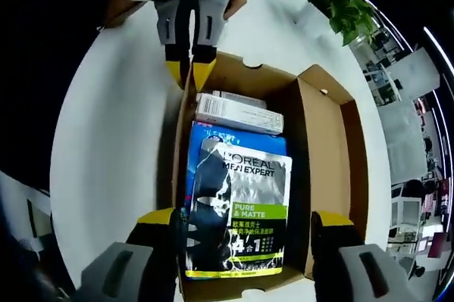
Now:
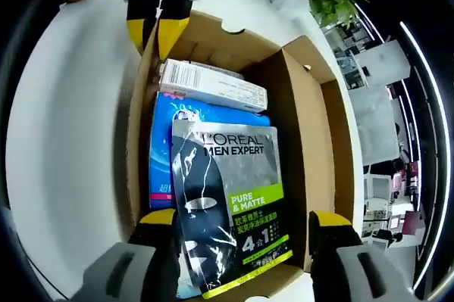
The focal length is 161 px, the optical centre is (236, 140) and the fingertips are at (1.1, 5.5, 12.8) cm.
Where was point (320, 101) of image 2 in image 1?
[338, 122]
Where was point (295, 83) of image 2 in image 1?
[309, 109]
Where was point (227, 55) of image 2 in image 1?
[251, 85]
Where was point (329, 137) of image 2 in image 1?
[346, 156]
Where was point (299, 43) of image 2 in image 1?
[313, 71]
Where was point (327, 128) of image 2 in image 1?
[344, 147]
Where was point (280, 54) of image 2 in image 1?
[296, 83]
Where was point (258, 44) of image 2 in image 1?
[275, 75]
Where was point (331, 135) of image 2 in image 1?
[349, 153]
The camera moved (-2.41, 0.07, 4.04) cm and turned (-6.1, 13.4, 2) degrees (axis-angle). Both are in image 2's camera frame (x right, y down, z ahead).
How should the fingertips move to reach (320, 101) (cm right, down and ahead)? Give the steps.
Match in image 1: (338, 122)
Lens distortion: too large to triangulate
Depth ≈ 25.1 cm
Right of the camera ≈ 14.8 cm
Down from the camera ≈ -6.9 cm
From the fingertips = (right, down, depth) - fingertips = (14.8, -6.9, 25.1) - (1.1, 5.5, 12.8) = (13.7, -12.4, 12.3) cm
Would closing now pinch that exact spot? no
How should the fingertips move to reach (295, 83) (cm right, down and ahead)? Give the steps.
Match in image 1: (309, 109)
Lens distortion: small
Corrected for the turn = (309, 109) rotated by (6.1, -13.4, -2) degrees = (267, 92)
Shift in x = 267 - 295 = -28 px
Pixels from centre = 267 - 236 = 31 px
Depth = (focal length · move right - pixels from centre · move ahead) / shift = (161 · (-2.41) - 31 · 4.04) / (-28) = (-388.01 - 125.24) / (-28) = -513.25 / (-28) = 18.3 cm
Right of the camera ≈ 7.5 cm
Down from the camera ≈ -7.2 cm
From the fingertips = (right, down, depth) - fingertips = (7.5, -7.2, 18.3) - (1.1, 5.5, 12.8) = (6.4, -12.7, 5.5) cm
Would closing now pinch that exact spot? no
